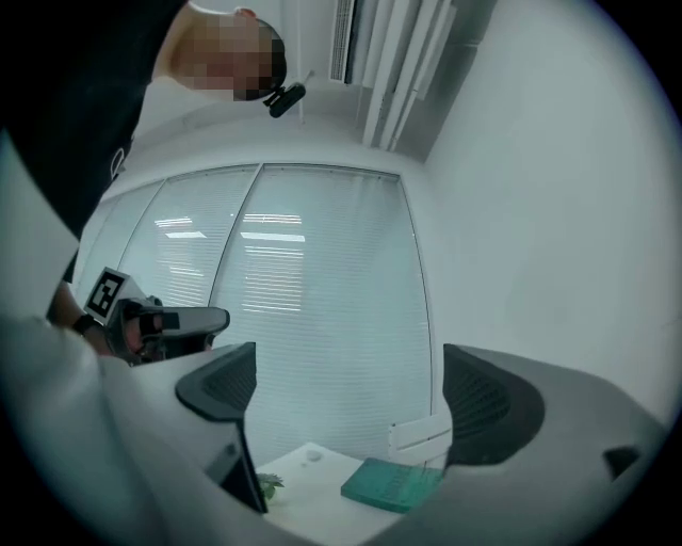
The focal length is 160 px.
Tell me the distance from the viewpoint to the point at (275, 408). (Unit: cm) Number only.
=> 52.9
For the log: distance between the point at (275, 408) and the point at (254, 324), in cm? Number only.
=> 38.9
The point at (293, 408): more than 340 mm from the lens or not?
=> Yes.
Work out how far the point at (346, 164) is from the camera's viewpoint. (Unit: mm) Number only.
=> 1117
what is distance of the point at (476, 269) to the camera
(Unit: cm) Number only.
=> 72.0
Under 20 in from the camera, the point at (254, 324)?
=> No.
